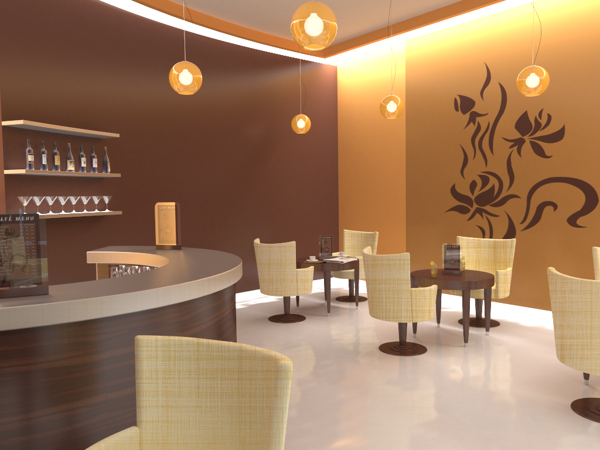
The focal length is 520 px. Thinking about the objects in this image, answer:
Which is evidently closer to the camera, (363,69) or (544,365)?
(544,365)

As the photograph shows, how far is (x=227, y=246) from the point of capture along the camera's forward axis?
7.65 m

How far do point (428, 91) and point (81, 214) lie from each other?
505cm

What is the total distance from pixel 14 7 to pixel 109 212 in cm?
217

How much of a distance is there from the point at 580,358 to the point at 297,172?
5.73 m

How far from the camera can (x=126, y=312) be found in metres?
2.50

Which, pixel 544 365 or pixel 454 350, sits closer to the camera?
pixel 544 365

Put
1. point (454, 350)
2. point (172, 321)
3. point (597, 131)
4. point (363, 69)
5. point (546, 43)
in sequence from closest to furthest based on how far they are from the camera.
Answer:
point (172, 321), point (454, 350), point (597, 131), point (546, 43), point (363, 69)

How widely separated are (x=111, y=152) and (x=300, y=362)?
3.30 metres

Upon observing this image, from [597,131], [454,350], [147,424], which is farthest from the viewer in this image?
[597,131]

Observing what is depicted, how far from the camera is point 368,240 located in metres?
7.89

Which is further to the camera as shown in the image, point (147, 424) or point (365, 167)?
point (365, 167)

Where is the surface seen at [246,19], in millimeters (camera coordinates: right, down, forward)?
(-743, -2846, 7200)

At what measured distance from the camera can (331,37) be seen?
3278 mm

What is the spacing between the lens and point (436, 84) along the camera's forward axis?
24.6ft

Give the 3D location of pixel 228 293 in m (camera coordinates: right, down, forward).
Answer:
(-0.46, 0.44, 3.36)

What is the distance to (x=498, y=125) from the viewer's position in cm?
676

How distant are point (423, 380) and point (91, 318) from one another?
9.56 feet

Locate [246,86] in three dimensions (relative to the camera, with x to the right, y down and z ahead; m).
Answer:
(-0.80, -2.09, 7.83)

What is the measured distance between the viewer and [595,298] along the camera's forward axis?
11.0ft

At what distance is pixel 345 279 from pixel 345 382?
16.5ft

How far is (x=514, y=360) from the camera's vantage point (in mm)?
4816

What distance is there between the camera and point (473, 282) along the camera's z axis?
521 centimetres
